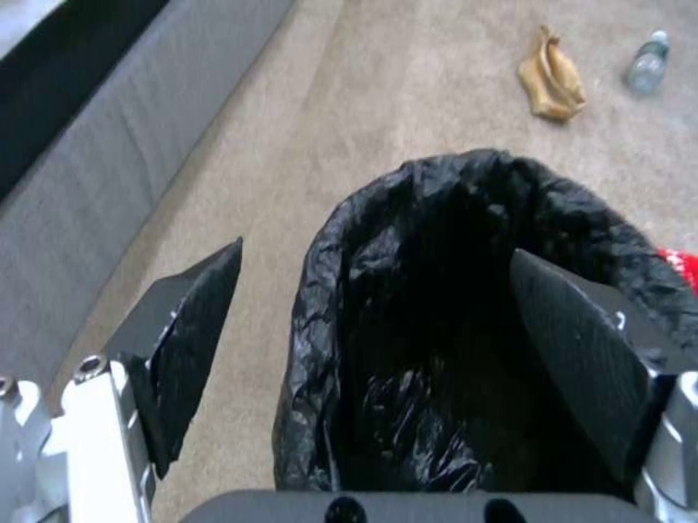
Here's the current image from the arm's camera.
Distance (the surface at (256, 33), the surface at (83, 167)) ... 17.9 inches
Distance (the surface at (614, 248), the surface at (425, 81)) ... 24.1 inches
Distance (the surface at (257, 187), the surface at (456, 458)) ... 17.4 inches
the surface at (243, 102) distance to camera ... 28.3 inches
